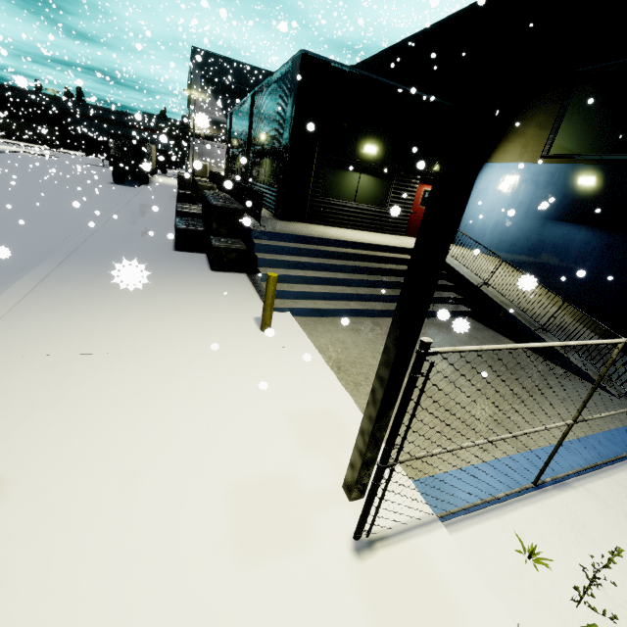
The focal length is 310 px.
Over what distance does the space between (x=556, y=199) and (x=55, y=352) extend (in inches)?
563

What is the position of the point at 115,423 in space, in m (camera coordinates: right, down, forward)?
(-2.22, 1.23, 3.51)

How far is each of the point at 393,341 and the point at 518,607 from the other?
254 centimetres

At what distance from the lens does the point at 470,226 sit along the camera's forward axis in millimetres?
13914

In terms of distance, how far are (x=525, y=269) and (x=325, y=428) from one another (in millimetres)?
11358

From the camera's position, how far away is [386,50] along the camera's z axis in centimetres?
1803

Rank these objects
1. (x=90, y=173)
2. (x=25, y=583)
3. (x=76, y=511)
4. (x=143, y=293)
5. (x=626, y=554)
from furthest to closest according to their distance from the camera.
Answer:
(x=90, y=173)
(x=143, y=293)
(x=626, y=554)
(x=76, y=511)
(x=25, y=583)

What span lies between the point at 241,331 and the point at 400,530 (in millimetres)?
4134

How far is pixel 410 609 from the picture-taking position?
2406mm

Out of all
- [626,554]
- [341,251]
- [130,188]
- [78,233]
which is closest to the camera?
[626,554]

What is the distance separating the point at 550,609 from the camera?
8.87 ft

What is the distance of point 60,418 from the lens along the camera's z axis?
3.44 metres

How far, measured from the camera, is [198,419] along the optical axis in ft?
12.4

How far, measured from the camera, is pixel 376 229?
520 inches

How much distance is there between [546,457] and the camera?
14.7 feet

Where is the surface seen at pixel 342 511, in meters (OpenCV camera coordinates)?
(0.28, 1.91, 3.02)

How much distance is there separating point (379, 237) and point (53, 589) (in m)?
11.8

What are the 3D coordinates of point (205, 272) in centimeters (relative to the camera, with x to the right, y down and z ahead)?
(-306, -115, 887)

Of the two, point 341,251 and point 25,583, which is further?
point 341,251

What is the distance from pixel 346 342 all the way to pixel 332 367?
115 cm

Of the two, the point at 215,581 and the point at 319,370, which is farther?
the point at 319,370

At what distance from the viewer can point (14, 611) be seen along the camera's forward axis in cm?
201

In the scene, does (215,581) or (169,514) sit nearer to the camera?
(215,581)
